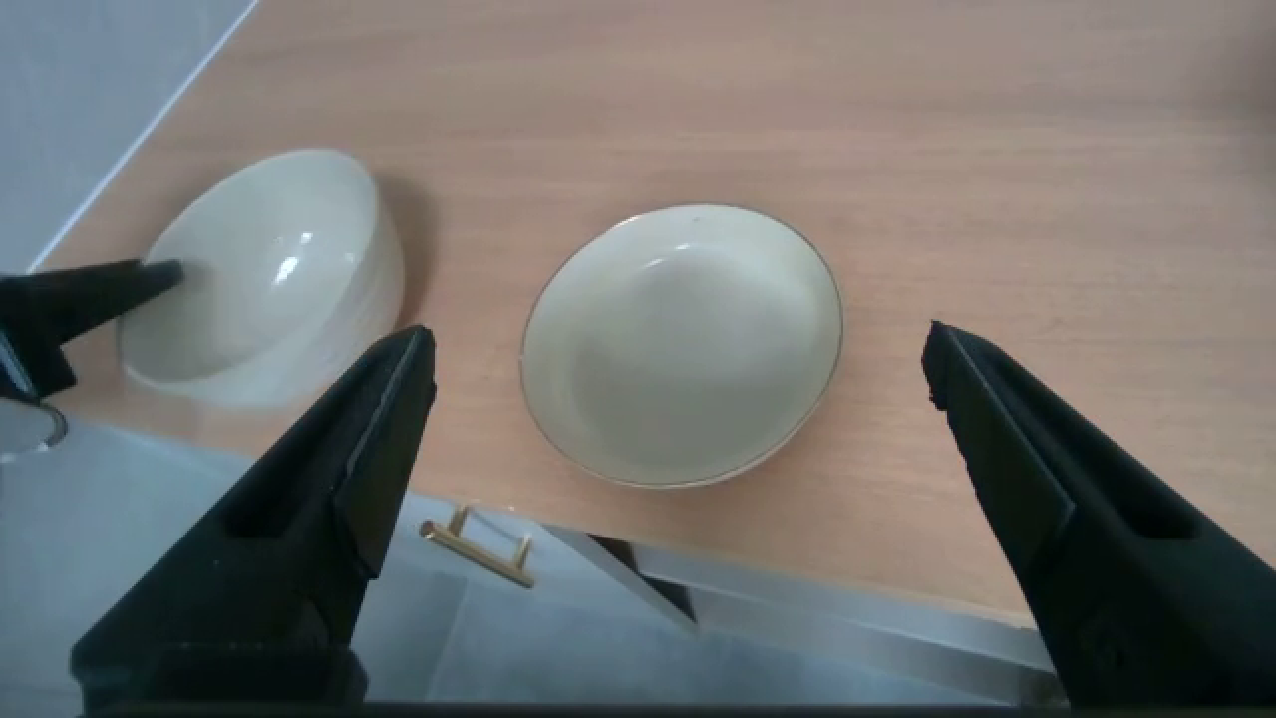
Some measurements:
Query: How much is the distance from the bowl at (684, 332) to the brass handle at (481, 555), in inches? Round it. Answer in a sentence.
Result: The distance of the bowl at (684, 332) from the brass handle at (481, 555) is about 8 inches.
Query: Can you tell how far the brass handle at (481, 555) is from the camera, in inches? Round it. Answer in a sentence.
Result: The distance between the camera and the brass handle at (481, 555) comes out to 16 inches.
Query: In the real world, how wide is the bowl at (684, 332), in inches? Round it. Answer in a sentence.
Result: To fit around the bowl at (684, 332), the fingers should spread 5 inches.
Query: what depth is the bowl at (684, 332) at
Answer in inches. Round it. Answer in a sentence.
Result: The z-distance from the camera to the bowl at (684, 332) is 12 inches.
